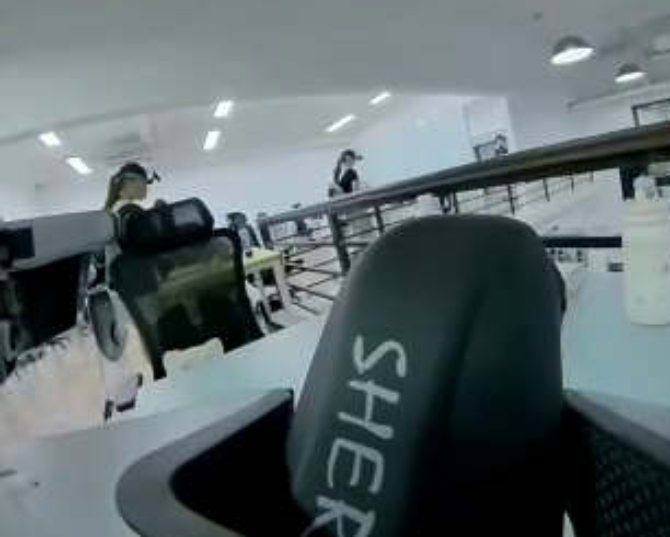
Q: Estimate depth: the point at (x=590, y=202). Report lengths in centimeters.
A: Its depth is about 571.1 centimeters.
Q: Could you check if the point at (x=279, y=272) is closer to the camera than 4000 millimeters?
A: Yes.
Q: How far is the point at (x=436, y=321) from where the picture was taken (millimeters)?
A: That's 77 millimeters.
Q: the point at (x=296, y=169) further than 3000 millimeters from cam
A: Yes.
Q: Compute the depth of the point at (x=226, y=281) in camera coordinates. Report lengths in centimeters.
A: About 138.7 centimeters from the camera.
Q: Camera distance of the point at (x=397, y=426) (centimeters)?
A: Depth: 7.7 centimeters.
